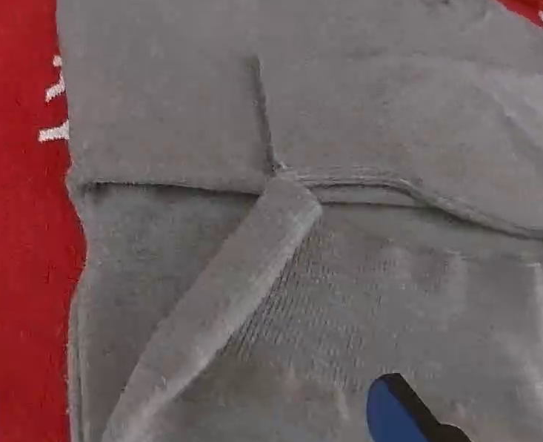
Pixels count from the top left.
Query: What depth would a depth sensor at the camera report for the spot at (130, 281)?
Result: 174 mm
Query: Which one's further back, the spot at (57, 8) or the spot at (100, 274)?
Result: The spot at (57, 8)
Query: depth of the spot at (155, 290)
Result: 176 mm
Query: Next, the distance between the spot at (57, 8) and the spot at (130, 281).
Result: 160 mm
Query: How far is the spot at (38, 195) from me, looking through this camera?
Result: 181 mm
